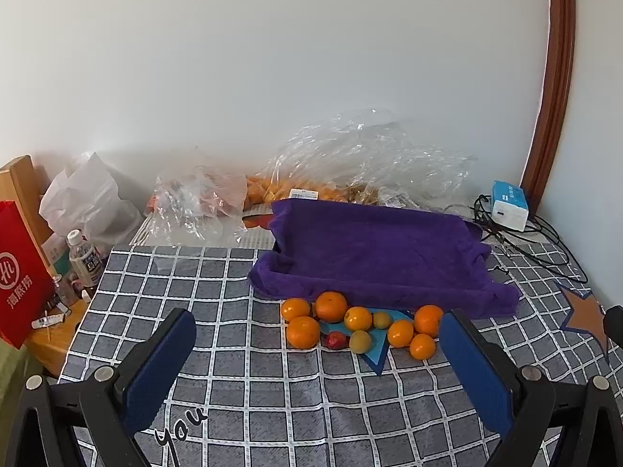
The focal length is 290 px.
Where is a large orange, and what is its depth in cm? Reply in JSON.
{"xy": [303, 331], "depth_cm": 31.3}
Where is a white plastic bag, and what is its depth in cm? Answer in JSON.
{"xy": [81, 199], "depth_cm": 45.6}
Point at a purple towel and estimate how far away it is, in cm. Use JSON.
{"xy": [390, 258], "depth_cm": 45.6}
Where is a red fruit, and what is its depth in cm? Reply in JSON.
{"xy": [335, 340], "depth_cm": 31.5}
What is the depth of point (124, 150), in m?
0.576
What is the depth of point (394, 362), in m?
0.305
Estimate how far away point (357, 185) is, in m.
0.589
